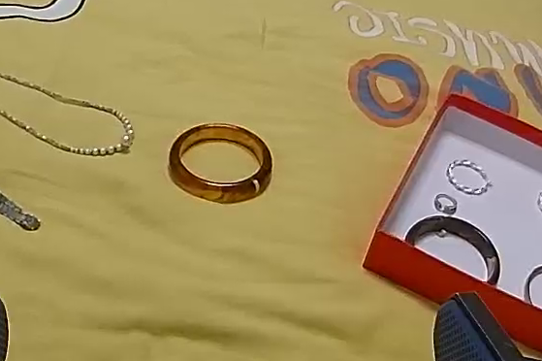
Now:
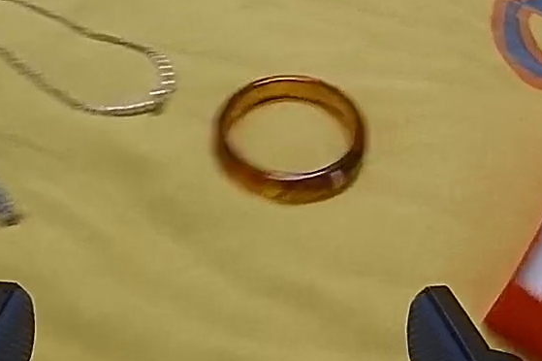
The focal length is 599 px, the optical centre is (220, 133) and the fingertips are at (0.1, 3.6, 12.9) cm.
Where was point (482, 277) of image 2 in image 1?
[355, 240]
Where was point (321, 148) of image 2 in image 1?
[243, 168]
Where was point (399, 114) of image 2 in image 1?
[287, 147]
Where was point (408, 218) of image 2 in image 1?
[302, 208]
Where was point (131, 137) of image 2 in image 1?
[109, 168]
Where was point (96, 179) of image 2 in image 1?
[89, 196]
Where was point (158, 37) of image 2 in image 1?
[115, 102]
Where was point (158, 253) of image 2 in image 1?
[141, 237]
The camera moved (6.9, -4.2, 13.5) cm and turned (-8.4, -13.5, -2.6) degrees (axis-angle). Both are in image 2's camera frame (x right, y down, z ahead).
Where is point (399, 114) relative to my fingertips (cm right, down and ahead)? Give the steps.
Match in image 1: (287, 147)
Lens distortion: small
Corrected for the turn = (287, 147) rotated by (8.4, 13.5, 2.6) degrees = (439, 63)
Disparity in y = 63 - 114 = -51 px
Pixels from centre = 63 - 133 = -70 px
Depth = (focal length * move down - pixels from centre * move ahead) / disparity = (599 * (-4.2) - (-70) * 13.5) / (-51) = (-2515.8 - (-945)) / (-51) = -1570.8 / (-51) = 30.8 cm
Right of the camera ≈ 9.5 cm
Down from the camera ≈ -1.0 cm
Offset = (right, down, depth) - fingertips = (9.5, -1.0, 30.8) - (0.1, 3.6, 12.9) = (9.4, -4.6, 17.9) cm
Between the fingers? no
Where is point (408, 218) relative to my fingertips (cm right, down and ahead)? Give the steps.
Match in image 1: (302, 208)
Lens distortion: small
Corrected for the turn = (302, 208) rotated by (8.4, 13.5, 2.6) degrees = (451, 128)
Disparity in y = 128 - 218 = -90 px
Pixels from centre = 128 - 133 = -5 px
Depth = (focal length * move down - pixels from centre * move ahead) / disparity = (599 * (-4.2) - (-5) * 13.5) / (-90) = (-2515.8 - (-67.5)) / (-90) = -2448.3 / (-90) = 27.2 cm
Right of the camera ≈ 8.9 cm
Down from the camera ≈ 4.0 cm
Offset = (right, down, depth) - fingertips = (8.9, 4.0, 27.2) - (0.1, 3.6, 12.9) = (8.8, 0.4, 14.3) cm
Between the fingers? no
